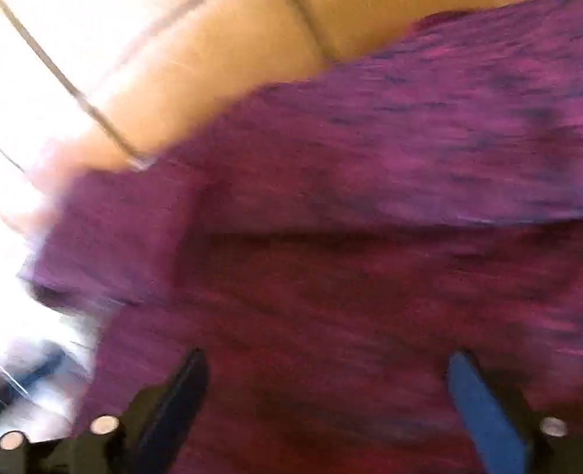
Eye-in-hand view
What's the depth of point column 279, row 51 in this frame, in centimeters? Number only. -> 36.5
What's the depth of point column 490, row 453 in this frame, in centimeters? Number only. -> 6.8
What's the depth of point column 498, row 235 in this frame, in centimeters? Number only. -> 15.0
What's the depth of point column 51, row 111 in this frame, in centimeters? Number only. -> 50.1
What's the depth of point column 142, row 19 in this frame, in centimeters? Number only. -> 35.9
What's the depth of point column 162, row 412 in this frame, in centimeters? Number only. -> 8.0
